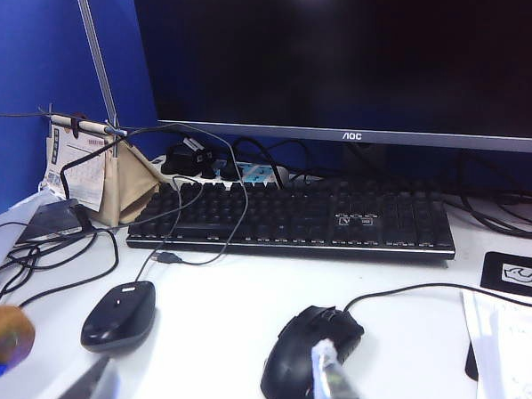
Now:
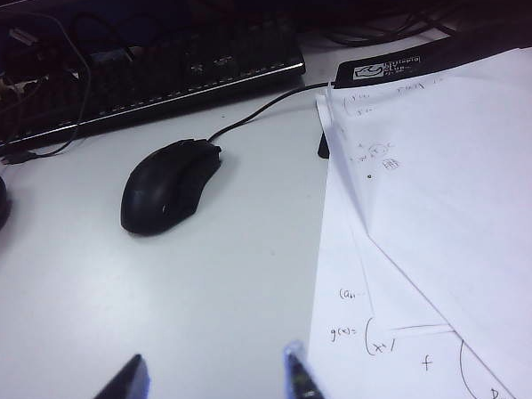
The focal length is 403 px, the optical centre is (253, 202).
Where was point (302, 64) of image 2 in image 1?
[453, 252]
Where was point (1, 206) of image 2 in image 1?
[150, 320]
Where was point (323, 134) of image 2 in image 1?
[470, 345]
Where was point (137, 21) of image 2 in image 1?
[289, 148]
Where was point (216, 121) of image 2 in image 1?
[355, 282]
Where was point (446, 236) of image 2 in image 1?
out of view
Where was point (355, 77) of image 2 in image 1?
[504, 277]
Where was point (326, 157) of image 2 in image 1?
[475, 378]
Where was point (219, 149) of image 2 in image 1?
[362, 330]
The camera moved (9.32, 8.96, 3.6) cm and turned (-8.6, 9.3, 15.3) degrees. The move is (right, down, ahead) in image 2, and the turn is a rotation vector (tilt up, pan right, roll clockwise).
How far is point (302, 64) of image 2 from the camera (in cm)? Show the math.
Match in image 1: (453, 252)
Lens distortion: small
Without the rotation = (453, 252) rotated by (8.6, -9.3, -15.3) degrees = (376, 148)
Shift in y = 148 - 64 = 84 px
Pixels from centre = 148 - 202 = -54 px
Depth = (focal length × move down - pixels from centre × move ahead) / shift = (403 × 8.96 - (-54) × 3.6) / 84 = (3610.88 - (-194.4)) / 84 = 3805.28 / 84 = 45.3 cm
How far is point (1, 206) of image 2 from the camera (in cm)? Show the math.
Match in image 1: (150, 320)
Lens distortion: small
Without the rotation = (150, 320) rotated by (8.6, -9.3, -15.3) degrees = (111, 293)
Shift in x = 111 - 1 = 110 px
Pixels from centre = 111 - 253 = -142 px
Depth = (focal length × move right - pixels from centre × move ahead) / shift = (403 × 9.32 - (-142) × 3.6) / 110 = (3755.96 - (-511.2)) / 110 = 4267.16 / 110 = 38.8 cm
